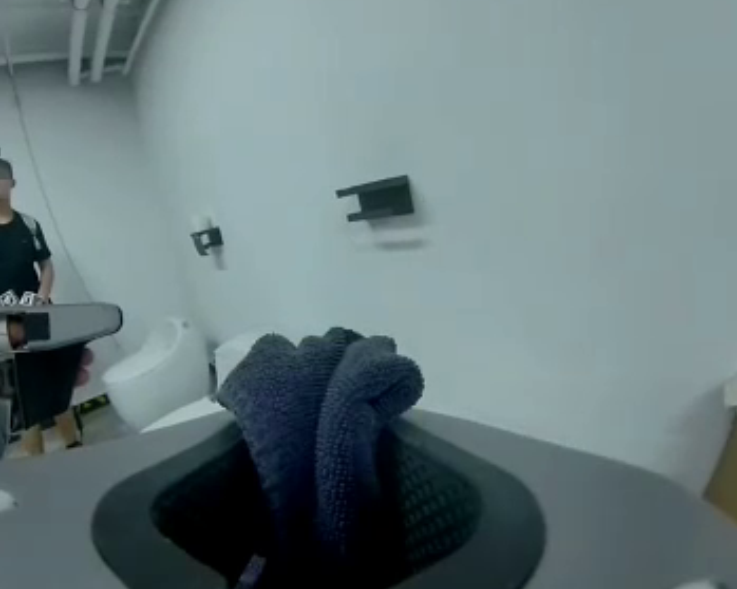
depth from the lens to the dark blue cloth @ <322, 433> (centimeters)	8.4
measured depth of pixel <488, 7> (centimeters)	47.3
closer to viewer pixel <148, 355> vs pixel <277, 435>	pixel <277, 435>
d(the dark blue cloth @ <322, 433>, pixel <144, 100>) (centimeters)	278.2
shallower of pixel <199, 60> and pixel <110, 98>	pixel <199, 60>
